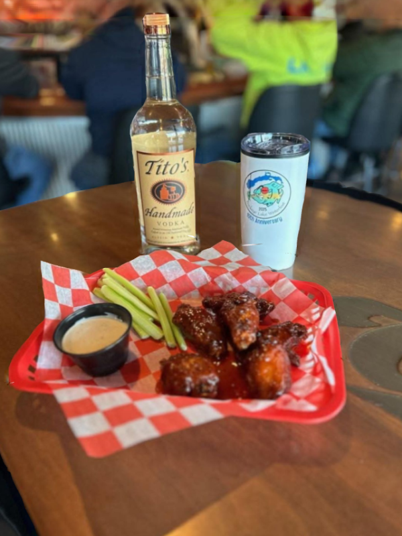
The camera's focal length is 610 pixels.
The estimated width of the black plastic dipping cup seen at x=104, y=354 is 0.070 m.
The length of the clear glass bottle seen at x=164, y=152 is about 0.295 m.
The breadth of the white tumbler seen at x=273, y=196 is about 0.076 m.
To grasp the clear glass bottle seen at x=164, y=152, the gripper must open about 0.076 m.
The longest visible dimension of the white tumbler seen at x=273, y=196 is 0.163 m.
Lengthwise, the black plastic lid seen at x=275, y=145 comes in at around 0.082 m.
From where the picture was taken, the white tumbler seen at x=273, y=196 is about 0.734 m away.
